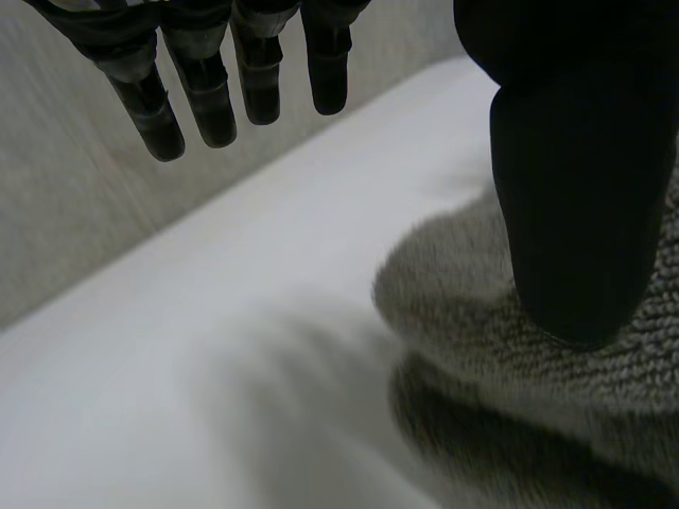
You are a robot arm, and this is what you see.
### For this image, determine the depth of point [234, 273]. [centimetres]
Roughly 43.4 cm.

### how far is point [380, 365] from point [156, 442] in real life
[centimetres]
Roughly 16.5 cm.

### Let me know the depth of point [197, 232]. [centimetres]
Roughly 55.0 cm.

### What depth does the camera see point [143, 375] at (centimetres)?
Roughly 35.0 cm.

### Can you tell me whether point [156, 442] or point [27, 74] is closer to the camera?
Point [156, 442].

### Between point [37, 450] and point [234, 273], how far is it (centimetres)?
Roughly 21.5 cm.

### how far point [197, 232] from point [27, 74]
[centimetres]
Roughly 25.7 cm.

### what is distance of point [37, 450] to the camera
[centimetres]
Roughly 31.7 cm.

